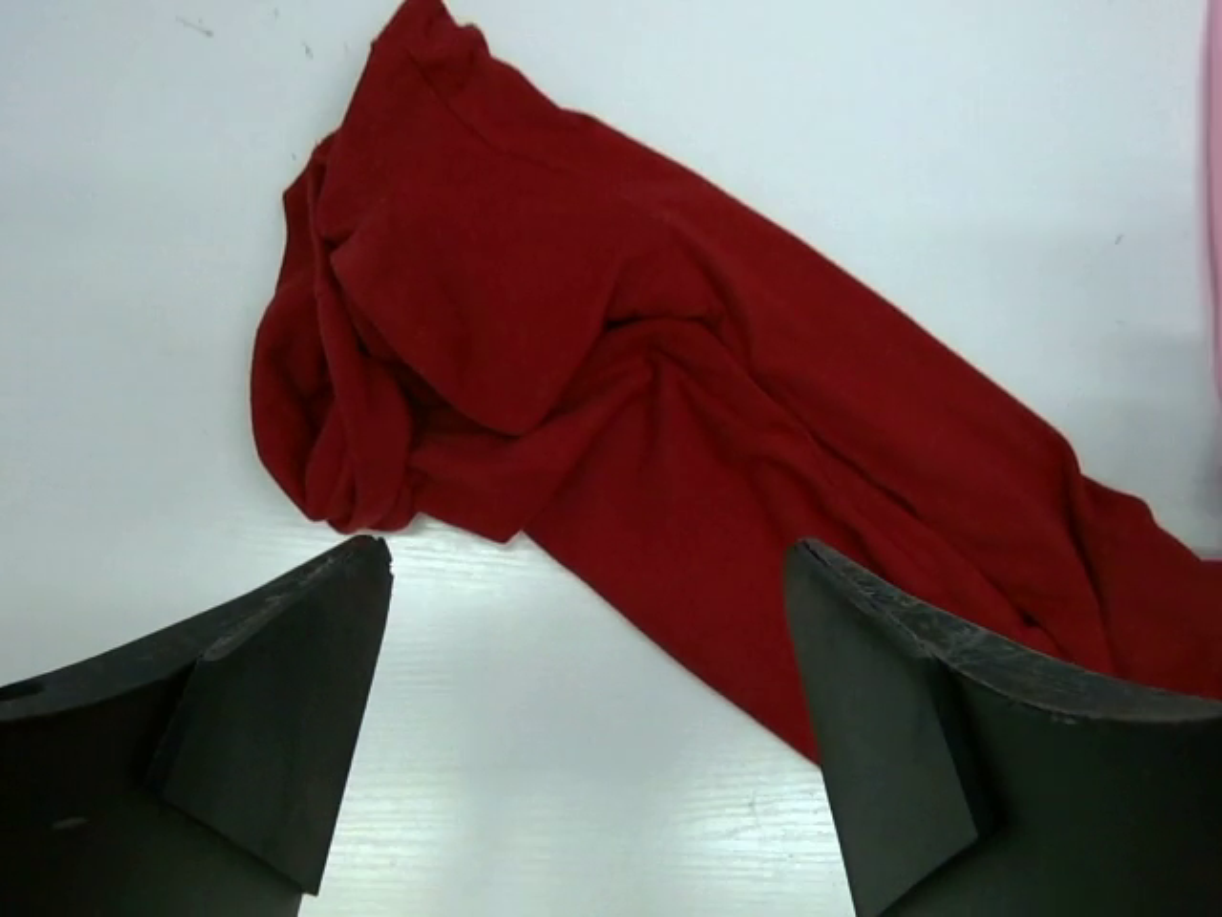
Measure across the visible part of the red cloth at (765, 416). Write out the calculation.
True span ≈ 21.2 cm
Opposite edges: (631, 620), (856, 281)
Apparent span = √((856 − 631)² + (620 − 281)²) = 407 px
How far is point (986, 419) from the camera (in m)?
0.39
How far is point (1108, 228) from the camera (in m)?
0.43
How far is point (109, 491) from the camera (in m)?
0.34
